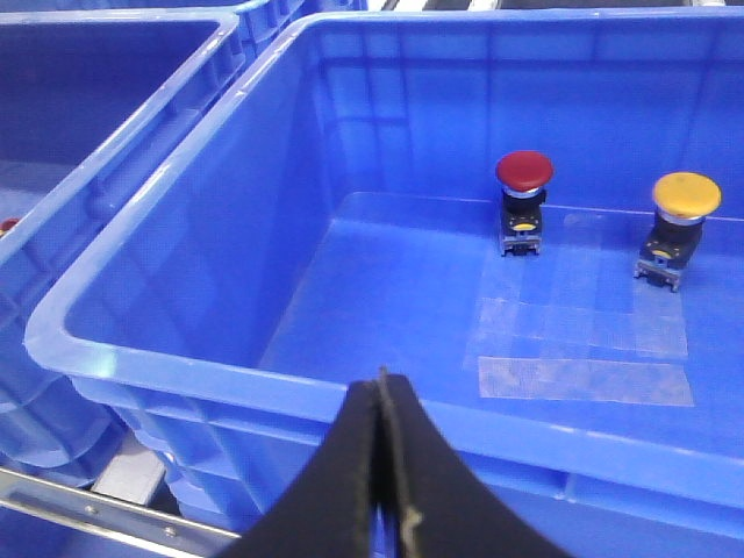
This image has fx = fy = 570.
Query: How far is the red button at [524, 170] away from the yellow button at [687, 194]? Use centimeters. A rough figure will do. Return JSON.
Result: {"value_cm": 10}
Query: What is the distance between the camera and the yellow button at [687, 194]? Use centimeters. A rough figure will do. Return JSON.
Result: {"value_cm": 36}
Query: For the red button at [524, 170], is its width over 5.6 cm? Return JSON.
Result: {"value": false}
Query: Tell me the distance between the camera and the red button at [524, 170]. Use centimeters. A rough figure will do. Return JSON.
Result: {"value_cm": 40}
